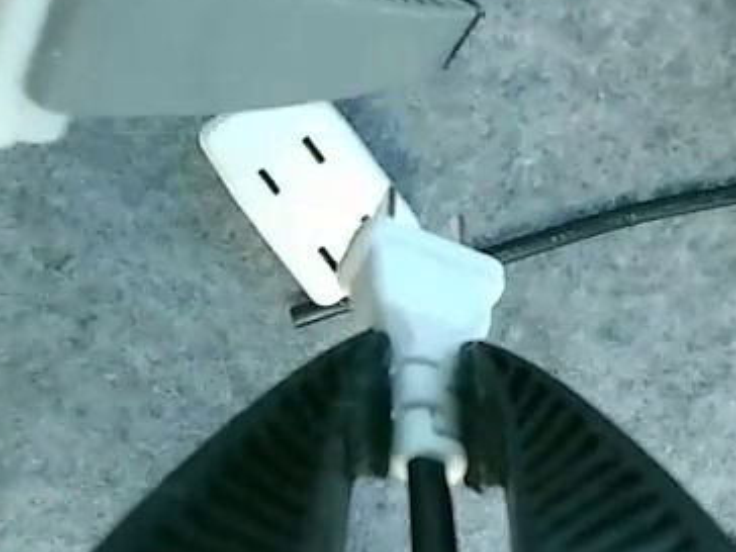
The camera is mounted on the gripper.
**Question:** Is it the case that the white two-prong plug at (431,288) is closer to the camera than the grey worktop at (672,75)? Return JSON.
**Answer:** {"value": true}

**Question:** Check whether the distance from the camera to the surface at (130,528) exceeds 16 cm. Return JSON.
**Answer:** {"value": false}

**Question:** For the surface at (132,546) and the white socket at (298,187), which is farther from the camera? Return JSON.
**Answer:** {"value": "white socket at (298,187)"}

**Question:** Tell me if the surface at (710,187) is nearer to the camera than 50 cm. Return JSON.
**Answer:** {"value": true}

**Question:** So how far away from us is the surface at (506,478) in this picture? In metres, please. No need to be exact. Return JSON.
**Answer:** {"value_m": 0.11}

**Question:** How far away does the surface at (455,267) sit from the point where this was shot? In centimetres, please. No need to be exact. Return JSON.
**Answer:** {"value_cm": 15}

